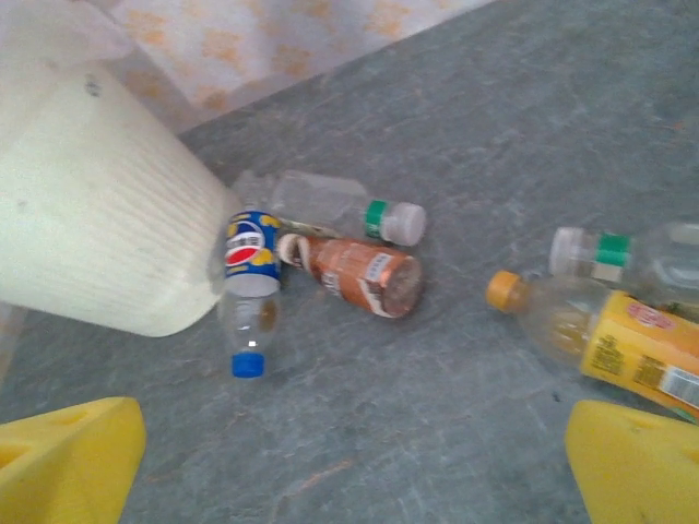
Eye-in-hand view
1. Which is positioned closer to the gripper's fingertips, the brown-labelled bottle @ (359, 272) or the bin @ (98, 218)?
(A) the bin
(B) the brown-labelled bottle
(B) the brown-labelled bottle
2. Which object is closer to the gripper's fingertips in 3D space, the orange-capped yellow-label bottle @ (606, 333) or the blue-capped Pepsi bottle @ (248, 286)?
(A) the blue-capped Pepsi bottle
(B) the orange-capped yellow-label bottle
(B) the orange-capped yellow-label bottle
